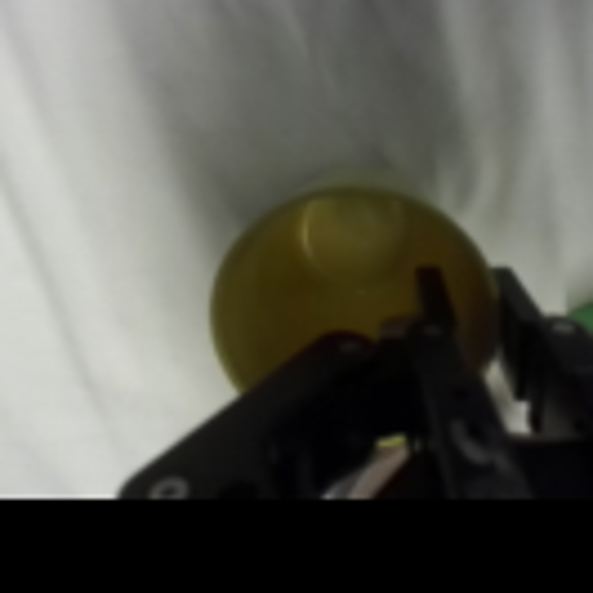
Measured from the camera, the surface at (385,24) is 18.7cm away.
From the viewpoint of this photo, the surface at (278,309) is 19.0cm away.
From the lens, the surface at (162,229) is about 22.3cm away.
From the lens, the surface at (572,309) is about 22.7cm away.
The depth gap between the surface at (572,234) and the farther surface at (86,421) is 4.5cm.
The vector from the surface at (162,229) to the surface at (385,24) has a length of 11.8cm.
